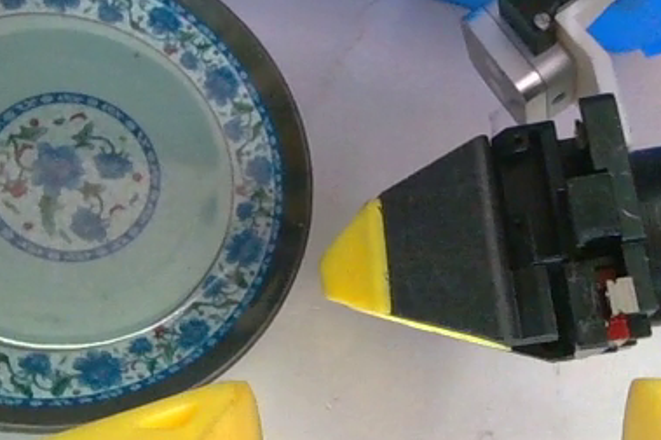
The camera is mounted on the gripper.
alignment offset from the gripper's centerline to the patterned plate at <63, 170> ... 116 mm left, then 23 mm down
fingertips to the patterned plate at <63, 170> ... 168 mm
